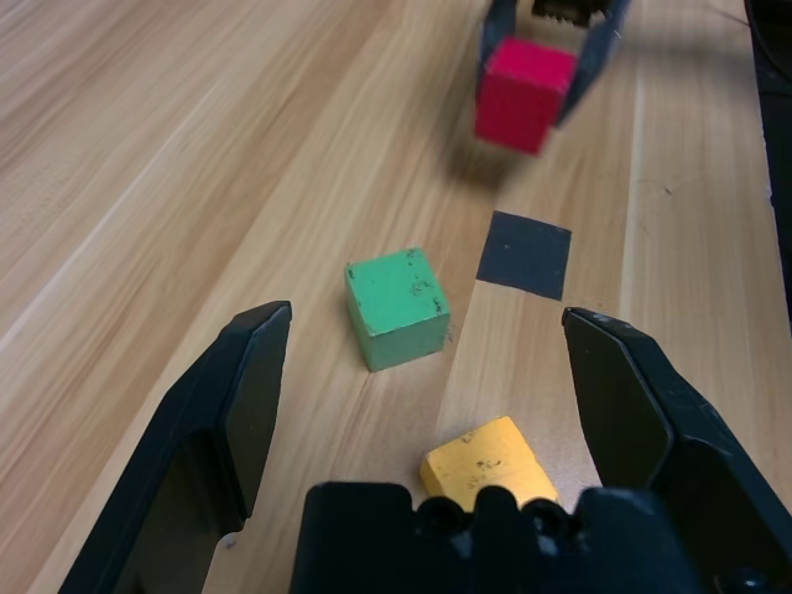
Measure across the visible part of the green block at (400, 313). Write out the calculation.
Physical size ≈ 5.2 cm
Endpoints: (382, 257), (415, 358)
Apparent size = √((415 − 382)² + (358 − 257)²) = 106 px
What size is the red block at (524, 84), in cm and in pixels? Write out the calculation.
Physical size ≈ 5.3 cm
Endpoints: (505, 144), (538, 45)
Apparent size = √((538 − 505)² + (144 − 45)²) = 104 px
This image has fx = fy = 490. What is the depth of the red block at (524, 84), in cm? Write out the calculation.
Depth = focal length × physical size ÷ apparent size = 490 × 5.3 ÷ 104 = 25.0 cm
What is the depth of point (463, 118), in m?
0.35
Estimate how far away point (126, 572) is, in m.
0.06
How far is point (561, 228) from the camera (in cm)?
29.3
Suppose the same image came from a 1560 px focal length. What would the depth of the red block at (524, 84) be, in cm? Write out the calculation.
Depth = focal length × physical size ÷ apparent size = 1560 × 5.3 ÷ 104 = 79.5 cm
